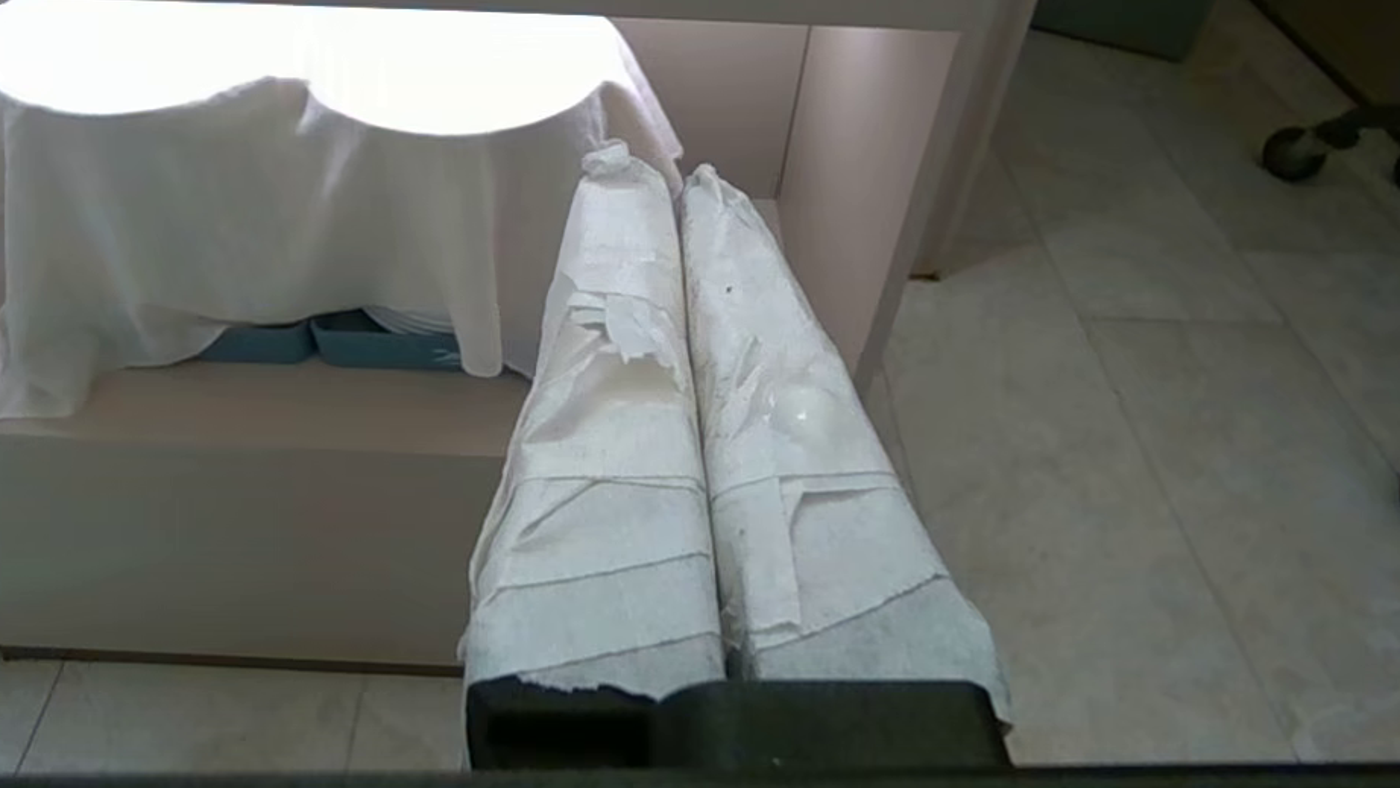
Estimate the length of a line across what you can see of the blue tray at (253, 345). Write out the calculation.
True size ~ 9.4 cm
Opposite edges: (206, 349), (314, 341)
Size in the image = sqrt((314 - 206)**2 + (349 - 341)**2) = 108 px
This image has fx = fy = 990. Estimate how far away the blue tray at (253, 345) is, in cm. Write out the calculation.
Distance from the camera = focal length * true size / size in the image = 990 * 9.4 / 108 = 86.2 cm
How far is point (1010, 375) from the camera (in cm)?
141.1
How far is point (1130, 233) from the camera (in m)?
1.65
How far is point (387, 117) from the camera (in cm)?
71.5
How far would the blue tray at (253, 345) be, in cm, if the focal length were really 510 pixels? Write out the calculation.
Distance from the camera = focal length * true size / size in the image = 510 * 9.4 / 108 = 44.4 cm
